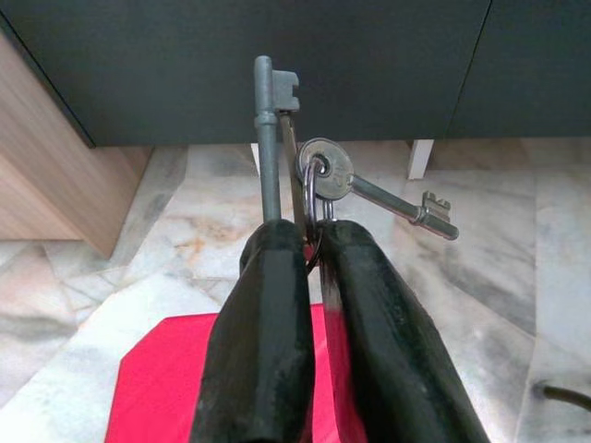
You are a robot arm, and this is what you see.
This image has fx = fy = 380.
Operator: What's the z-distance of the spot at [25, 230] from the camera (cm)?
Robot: ~82.4cm.
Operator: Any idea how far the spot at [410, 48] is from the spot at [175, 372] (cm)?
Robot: ~56.9cm.
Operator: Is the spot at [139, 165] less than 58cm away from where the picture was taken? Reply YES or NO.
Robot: NO.
